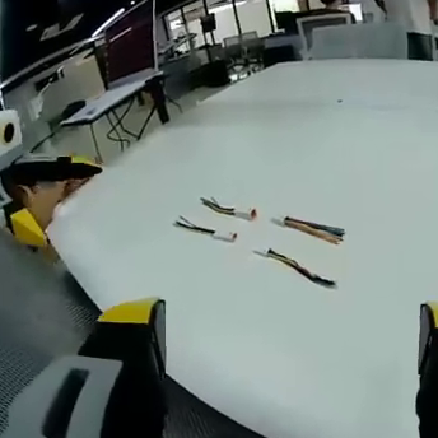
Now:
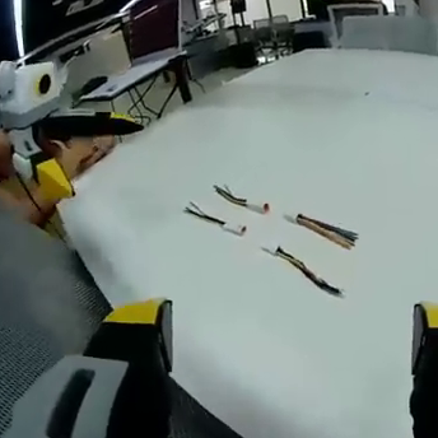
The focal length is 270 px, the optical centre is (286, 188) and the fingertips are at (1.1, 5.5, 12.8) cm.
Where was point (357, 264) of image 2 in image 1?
[347, 258]
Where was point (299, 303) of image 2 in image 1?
[293, 300]
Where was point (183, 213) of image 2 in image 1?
[174, 226]
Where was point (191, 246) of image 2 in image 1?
[184, 256]
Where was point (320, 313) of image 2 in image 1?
[315, 308]
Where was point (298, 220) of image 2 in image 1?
[286, 223]
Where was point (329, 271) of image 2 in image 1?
[322, 267]
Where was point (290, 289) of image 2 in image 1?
[284, 288]
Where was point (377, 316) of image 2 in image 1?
[373, 304]
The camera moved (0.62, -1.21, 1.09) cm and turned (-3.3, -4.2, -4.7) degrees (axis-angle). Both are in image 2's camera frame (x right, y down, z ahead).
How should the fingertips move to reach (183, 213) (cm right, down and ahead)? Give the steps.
Same point in image 1: (174, 226)
Lens distortion: too large to triangulate
Depth by eye ~ 32.6 cm
Right of the camera ~ -13.1 cm
Down from the camera ~ 3.2 cm
From the fingertips = (right, down, depth) - fingertips = (-13.1, 3.2, 32.6) - (1.1, 5.5, 12.8) = (-14.2, -2.3, 19.8) cm
Between the fingers? no
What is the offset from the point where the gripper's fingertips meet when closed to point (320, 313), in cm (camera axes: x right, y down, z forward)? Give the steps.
Same point in image 1: (315, 308)
Lens distortion: too large to triangulate
Depth by eye ~ 19.7 cm
Right of the camera ~ 2.7 cm
Down from the camera ~ 10.0 cm
From the fingertips = (right, down, depth) - fingertips = (2.7, 10.0, 19.7) - (1.1, 5.5, 12.8) = (1.6, 4.5, 6.9) cm
Between the fingers? no
